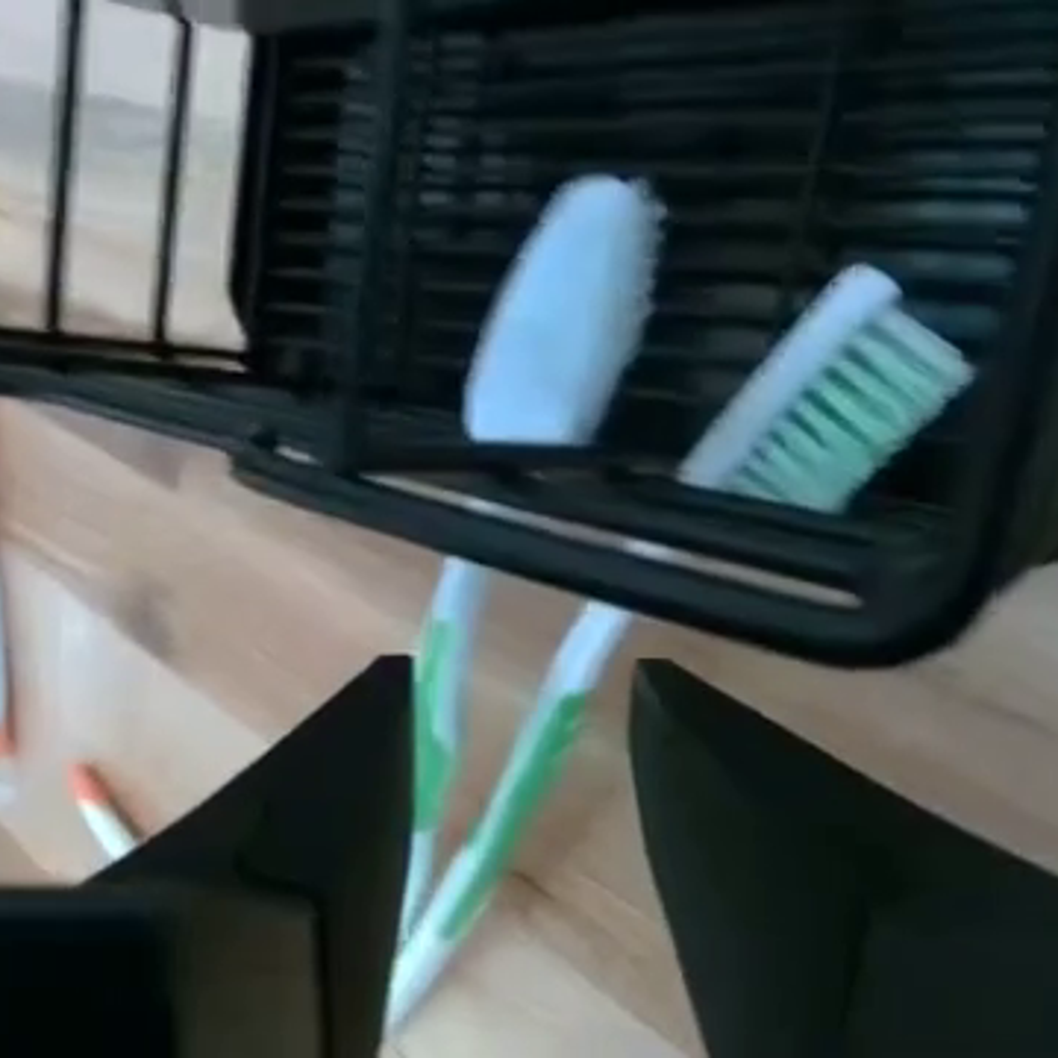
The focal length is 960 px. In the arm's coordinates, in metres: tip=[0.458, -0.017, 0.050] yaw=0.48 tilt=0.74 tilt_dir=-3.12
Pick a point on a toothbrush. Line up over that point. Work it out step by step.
Toothbrush: at (780, 451)
Where the gripper would land: (728, 631)
Gap right in the image ≈ 0.025 m
Gap up in the image ≈ 0.027 m
Image right, in the arm's axes = (cos(yaw), sin(yaw)) = (cos(0.48), sin(0.48)) = (0.887, 0.462)
Image up, in the arm's axes = (-sin(yaw), cos(yaw)) = (-0.462, 0.887)
Move = gap right * image right + gap up * image up = 0.025 * (0.887, 0.462) + 0.027 * (-0.462, 0.887) = (0.010, 0.035) m
Goal = tip + move = (0.458, -0.017) + (0.010, 0.035) = (0.468, 0.018) m
Length of the move = sqrt(0.010^2 + 0.035^2) = 0.036 m
Lined up before moving (within 0.02 m)? 0.036 >= 0.02, so no
